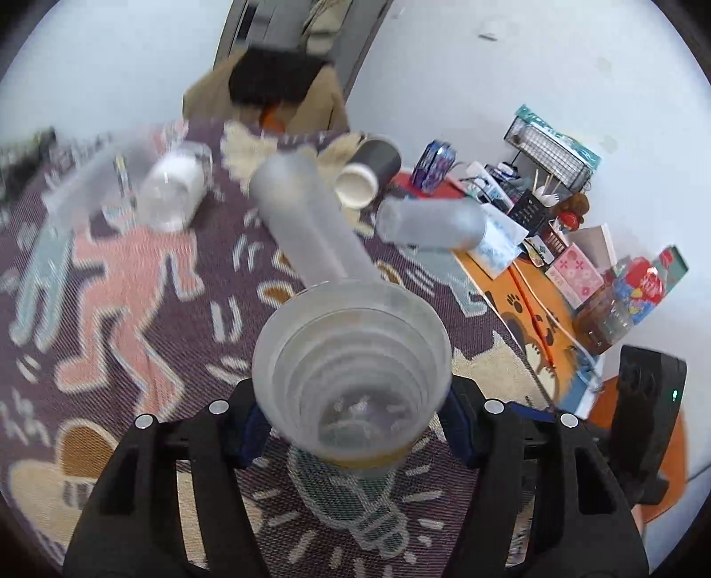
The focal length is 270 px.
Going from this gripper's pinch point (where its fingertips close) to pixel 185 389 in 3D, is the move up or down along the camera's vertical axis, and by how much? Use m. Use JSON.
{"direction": "down", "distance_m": 0.042}

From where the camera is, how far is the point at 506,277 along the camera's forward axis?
1.514 feet

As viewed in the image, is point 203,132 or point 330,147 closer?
point 203,132

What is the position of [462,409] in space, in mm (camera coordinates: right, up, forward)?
(35, -41, 78)

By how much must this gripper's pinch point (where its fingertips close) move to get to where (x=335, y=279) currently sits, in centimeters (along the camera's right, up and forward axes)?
(-1.6, 3.9, 9.2)

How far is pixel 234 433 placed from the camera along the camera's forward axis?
2.73 inches

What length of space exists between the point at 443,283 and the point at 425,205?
0.356 feet

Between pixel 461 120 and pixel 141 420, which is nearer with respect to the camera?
pixel 141 420

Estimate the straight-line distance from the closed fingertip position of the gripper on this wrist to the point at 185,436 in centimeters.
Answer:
8.6

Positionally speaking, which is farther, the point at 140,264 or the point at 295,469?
the point at 140,264

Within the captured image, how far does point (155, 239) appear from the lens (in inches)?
8.93

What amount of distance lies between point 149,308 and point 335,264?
6.68 inches

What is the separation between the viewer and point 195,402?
158 mm

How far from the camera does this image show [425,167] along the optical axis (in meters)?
0.512

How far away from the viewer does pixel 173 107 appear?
3.431 feet

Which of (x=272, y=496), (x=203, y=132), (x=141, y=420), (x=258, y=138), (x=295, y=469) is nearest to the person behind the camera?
(x=141, y=420)

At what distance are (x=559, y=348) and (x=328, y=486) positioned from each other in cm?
46.0

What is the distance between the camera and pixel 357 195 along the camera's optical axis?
1.247 feet

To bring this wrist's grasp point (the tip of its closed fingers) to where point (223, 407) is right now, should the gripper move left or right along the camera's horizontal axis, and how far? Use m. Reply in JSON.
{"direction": "left", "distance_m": 0.043}

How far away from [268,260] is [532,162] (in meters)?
0.891

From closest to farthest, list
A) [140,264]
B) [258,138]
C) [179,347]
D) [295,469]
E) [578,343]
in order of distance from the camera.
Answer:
[295,469] → [179,347] → [140,264] → [258,138] → [578,343]

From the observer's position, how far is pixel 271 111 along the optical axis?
74.9 centimetres

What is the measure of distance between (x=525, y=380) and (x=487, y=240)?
0.762ft

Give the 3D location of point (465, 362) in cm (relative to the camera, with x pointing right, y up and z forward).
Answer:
(12.2, -8.6, 27.7)

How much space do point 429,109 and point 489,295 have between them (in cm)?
104.8

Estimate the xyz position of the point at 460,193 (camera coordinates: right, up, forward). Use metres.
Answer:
(0.279, 0.242, 0.660)

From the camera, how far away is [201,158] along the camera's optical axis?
250mm
